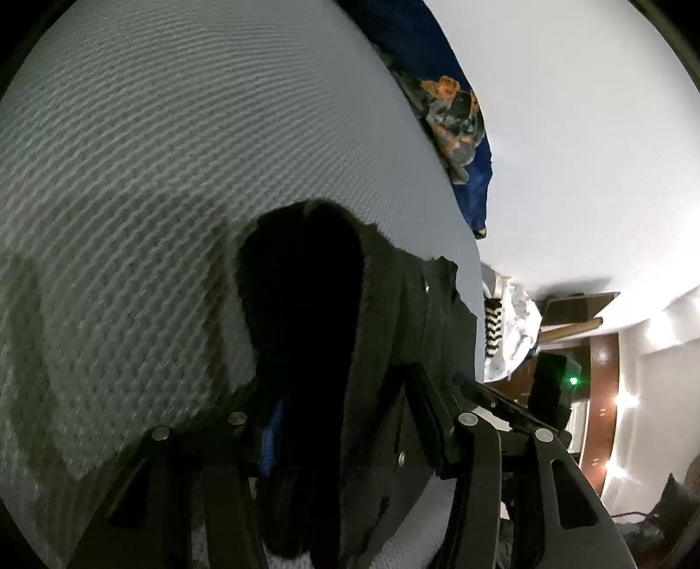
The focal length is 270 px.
The offset in depth of the point at (548, 278) relative to the point at (250, 286) is one thousand one hundred forty-eight millimetres.
The actual distance between the point at (200, 191) and the point at (460, 247) is close to five hundred seventy millimetres.
The camera is separated from the point at (200, 191) by eighty-two millimetres.
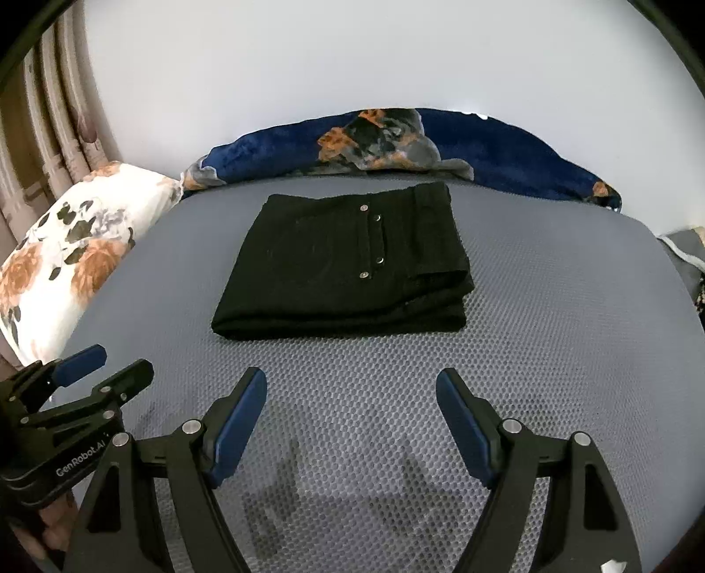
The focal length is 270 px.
The actual distance between the point at (173, 136) and the point at (265, 242) is close to six hundred twelve millimetres.
The camera is separated from the point at (348, 170) by four hundred seventy-five millimetres.
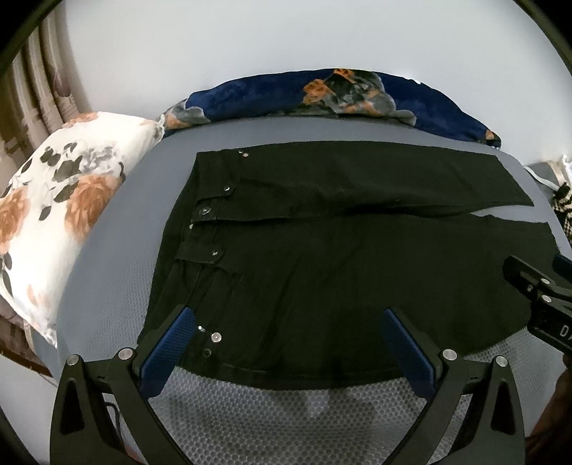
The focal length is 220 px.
The actual distance between the point at (203, 77) and the point at (127, 308) is close to six hundred four millimetres.
The camera is separated from the point at (201, 131) by four hundred eighty-eight millimetres.
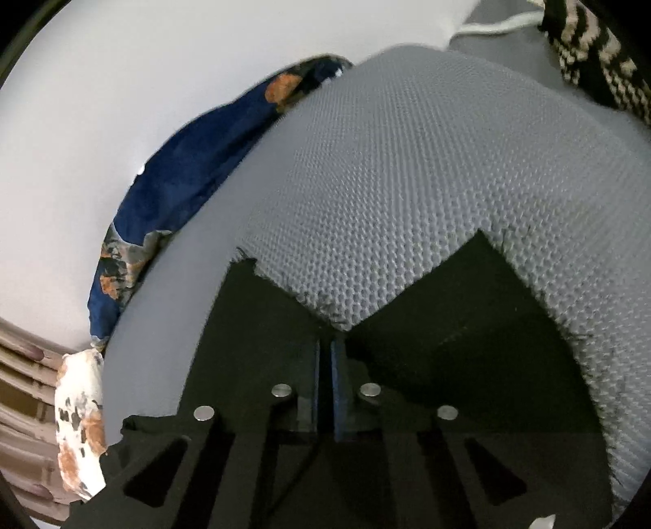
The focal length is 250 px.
The actual distance between the point at (451, 366) and the point at (320, 94) is close to three hundred forty-seven millimetres.
The camera is separated from the point at (320, 94) by two hundred seventy-nine millimetres.
